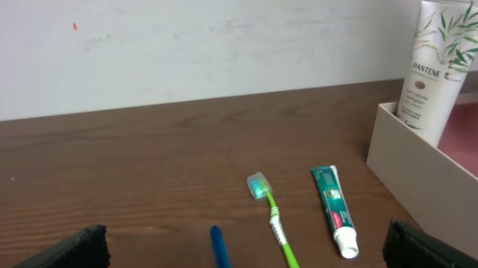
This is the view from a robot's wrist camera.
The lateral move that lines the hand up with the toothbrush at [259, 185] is 0.9 in to the right.
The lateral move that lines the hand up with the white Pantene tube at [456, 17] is 7.6 in to the right.
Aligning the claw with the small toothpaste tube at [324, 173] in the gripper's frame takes 4.2 in to the right and 5.2 in down.
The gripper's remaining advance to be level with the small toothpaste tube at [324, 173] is 9.4 in.
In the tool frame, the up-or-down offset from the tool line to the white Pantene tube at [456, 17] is 2.1 in up.
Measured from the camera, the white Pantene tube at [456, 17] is 10.2 in away.
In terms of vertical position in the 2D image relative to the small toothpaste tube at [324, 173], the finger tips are further down.
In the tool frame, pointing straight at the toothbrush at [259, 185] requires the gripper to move down.
